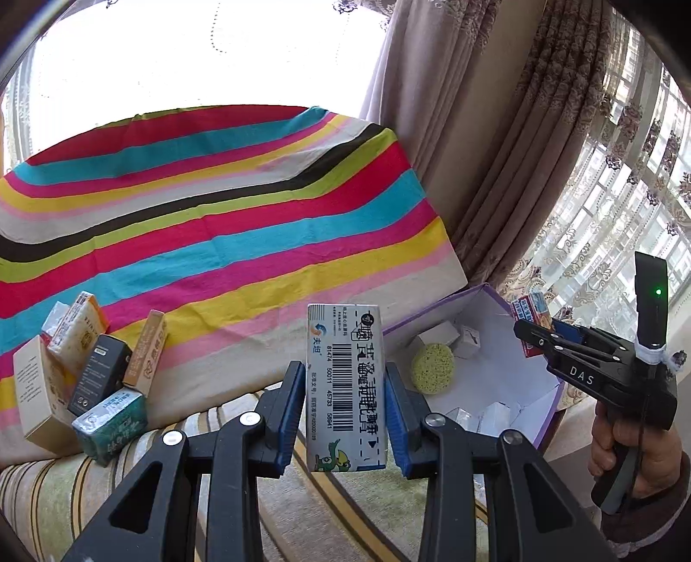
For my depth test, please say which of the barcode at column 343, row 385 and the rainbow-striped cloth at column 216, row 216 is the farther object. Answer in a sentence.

Of the two, the barcode at column 343, row 385 and the rainbow-striped cloth at column 216, row 216, the farther is the rainbow-striped cloth.

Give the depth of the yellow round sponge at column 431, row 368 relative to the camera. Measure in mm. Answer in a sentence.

Along the camera's viewing axis, the yellow round sponge at column 431, row 368 is 358 mm out.

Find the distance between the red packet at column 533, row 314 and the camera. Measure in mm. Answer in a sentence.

From where the picture was taken, the red packet at column 533, row 314 is about 183 mm away.

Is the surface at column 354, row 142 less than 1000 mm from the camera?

Yes.

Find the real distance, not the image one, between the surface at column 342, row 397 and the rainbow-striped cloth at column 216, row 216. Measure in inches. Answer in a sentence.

The rainbow-striped cloth at column 216, row 216 lies at a distance from the surface at column 342, row 397 of about 14.7 in.

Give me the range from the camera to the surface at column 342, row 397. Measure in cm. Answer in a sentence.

The range from the camera to the surface at column 342, row 397 is 10.0 cm.

